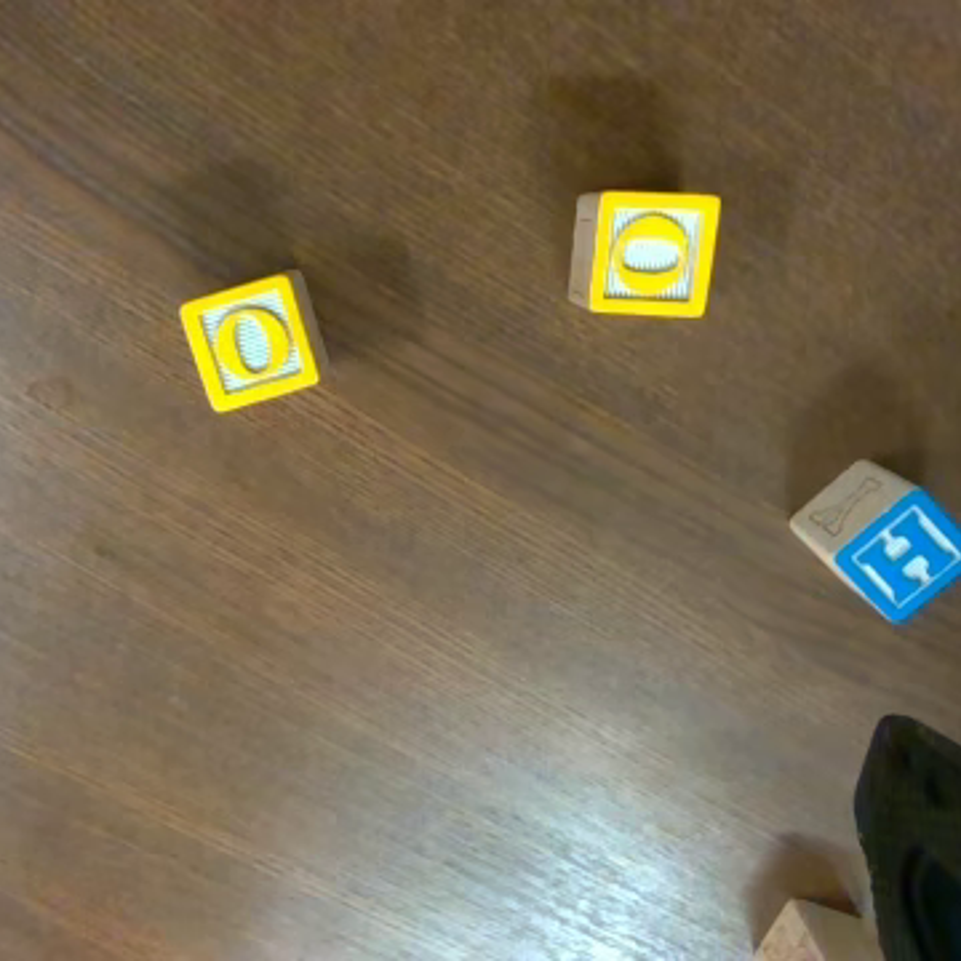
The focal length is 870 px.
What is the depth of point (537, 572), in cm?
27.8
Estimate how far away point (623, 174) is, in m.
0.244
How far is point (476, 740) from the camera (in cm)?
29.6
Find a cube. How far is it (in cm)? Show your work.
Location: (874, 524)
Edge pixels: (843, 581), (928, 496)
Apparent size = sqrt((928 - 843)**2 + (581 - 496)**2) = 120 px
True size ~ 3.2 cm
Distance from the camera = focal length * true size / apparent size = 870 * 3.2 / 120 = 23.2 cm
